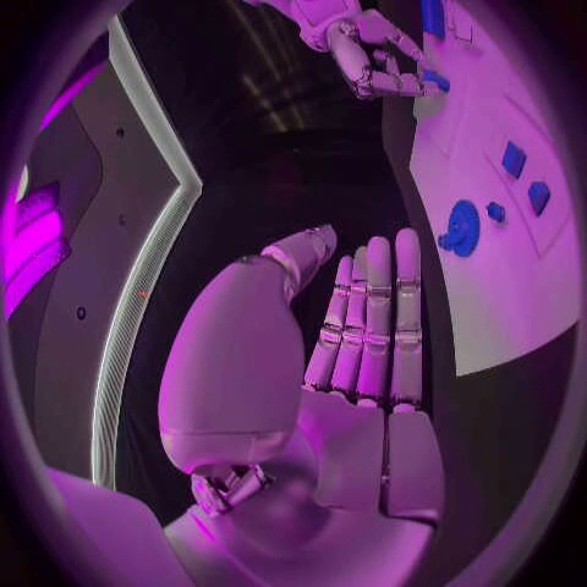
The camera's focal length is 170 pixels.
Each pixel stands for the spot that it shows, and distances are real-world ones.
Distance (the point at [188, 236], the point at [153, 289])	483 mm
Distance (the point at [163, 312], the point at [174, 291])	149 mm
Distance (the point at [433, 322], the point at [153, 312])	1556 mm
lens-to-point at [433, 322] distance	255 mm
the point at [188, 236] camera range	1177 mm
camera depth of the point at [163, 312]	955 mm
